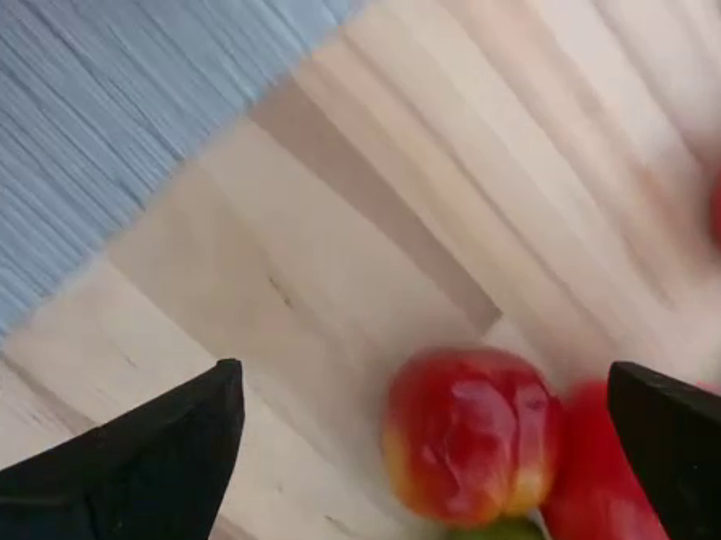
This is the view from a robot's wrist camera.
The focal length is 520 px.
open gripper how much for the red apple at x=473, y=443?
A grasp on the red apple at x=473, y=443 requires a jaw opening of about 5.9 centimeters.

